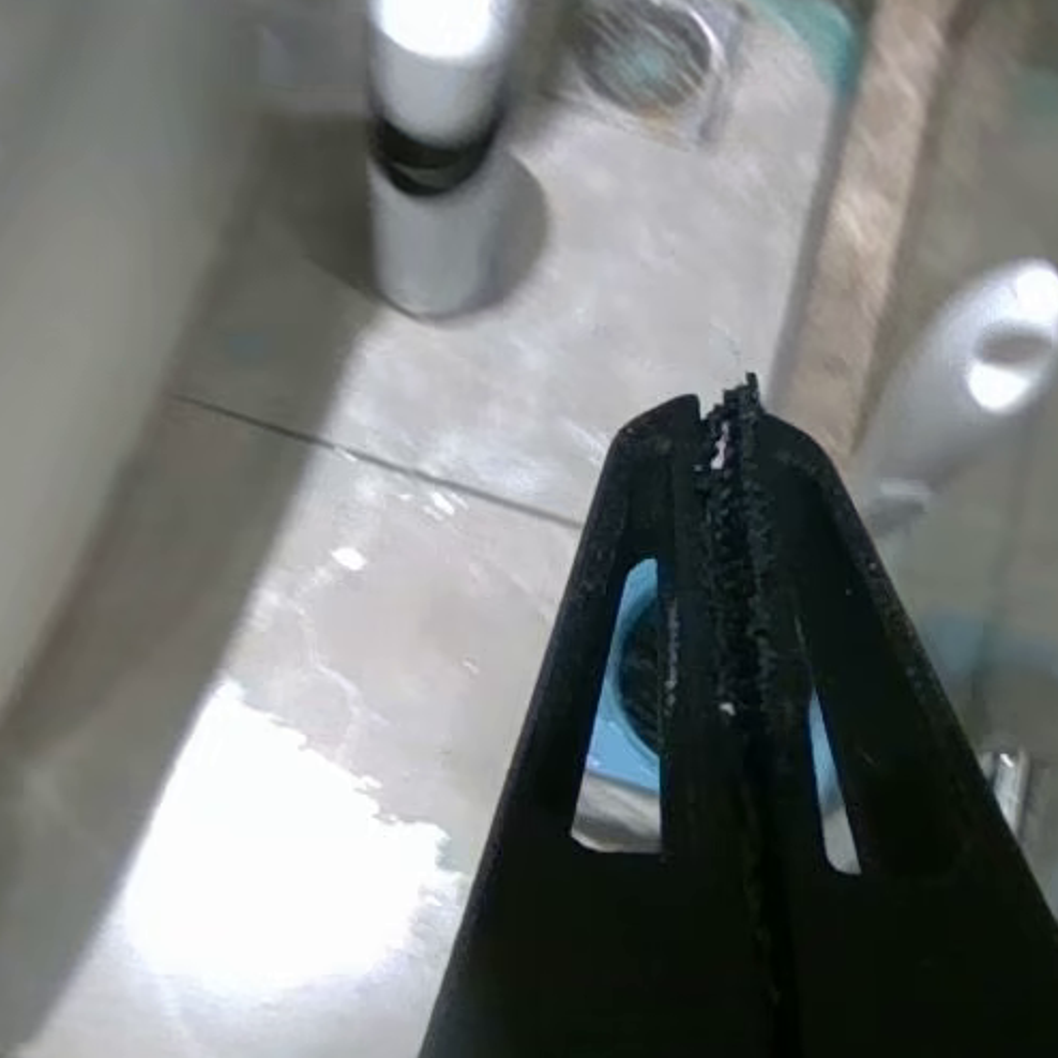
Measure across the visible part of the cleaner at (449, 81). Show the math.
True span ≈ 5.3 cm
Edges: (371, 81), (506, 81)
Span in pixels = 506 - 371 = 135 px
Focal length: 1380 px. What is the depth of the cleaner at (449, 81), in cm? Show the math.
Depth = focal length × true span / span in pixels = 1380 × 5.3 / 135 = 54.2 cm
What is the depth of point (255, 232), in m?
0.73
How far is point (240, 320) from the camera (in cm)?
71.8
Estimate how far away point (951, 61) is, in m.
0.78
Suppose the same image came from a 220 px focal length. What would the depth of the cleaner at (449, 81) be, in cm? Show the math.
Depth = focal length × true span / span in pixels = 220 × 5.3 / 135 = 8.6 cm
